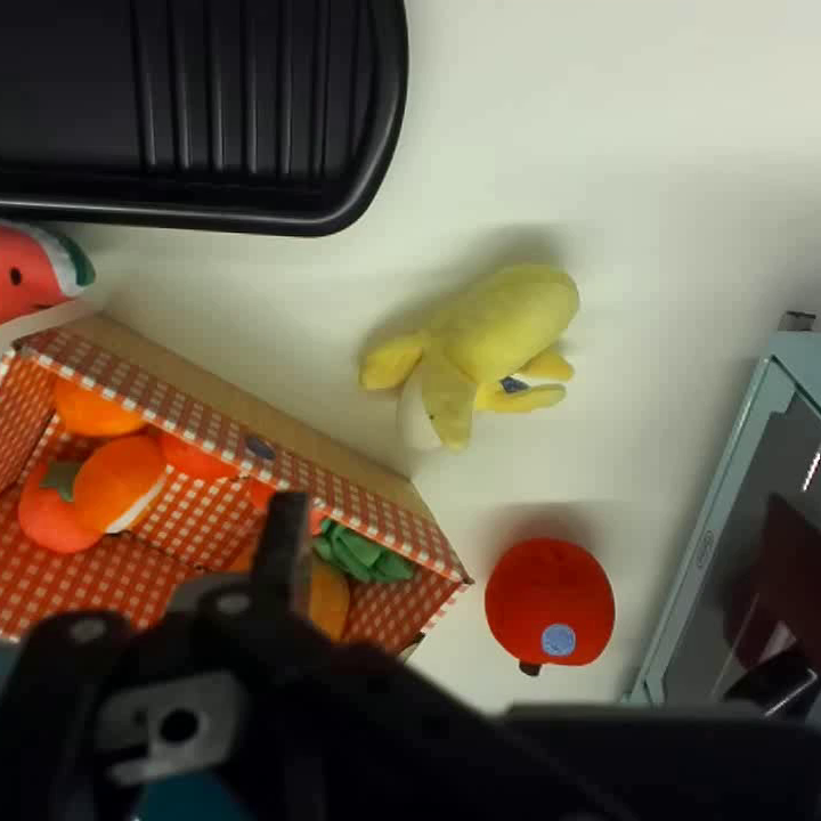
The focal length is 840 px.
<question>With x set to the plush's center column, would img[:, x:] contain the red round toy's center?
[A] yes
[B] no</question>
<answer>[A]</answer>
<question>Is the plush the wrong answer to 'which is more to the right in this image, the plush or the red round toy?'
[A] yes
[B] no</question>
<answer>[A]</answer>
